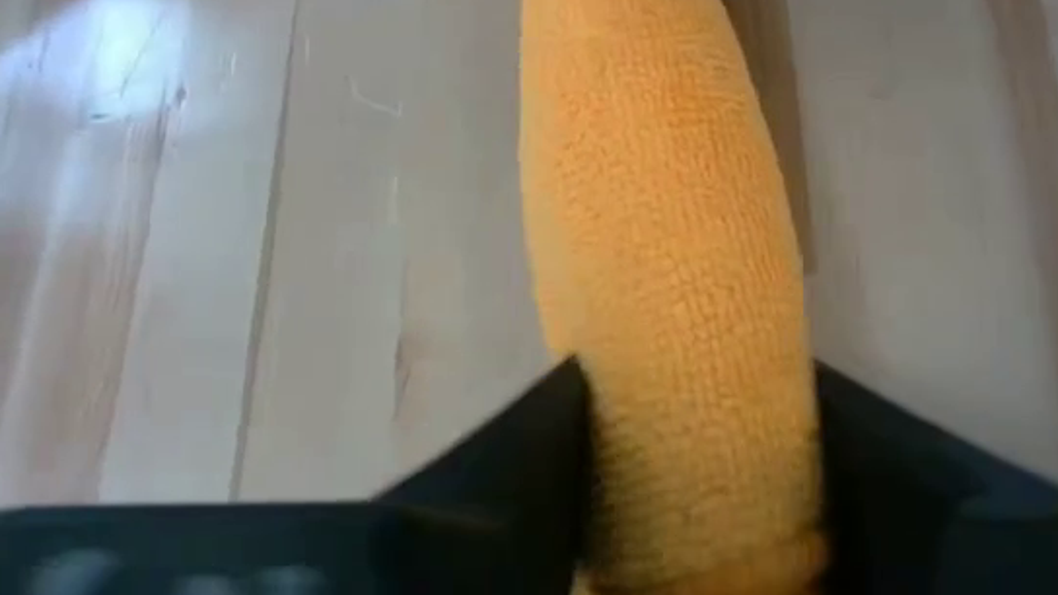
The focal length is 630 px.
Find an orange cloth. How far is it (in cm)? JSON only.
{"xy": [666, 265], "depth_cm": 9.1}
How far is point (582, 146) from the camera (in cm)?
10.0
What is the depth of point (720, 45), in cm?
10.8
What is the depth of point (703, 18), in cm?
10.8
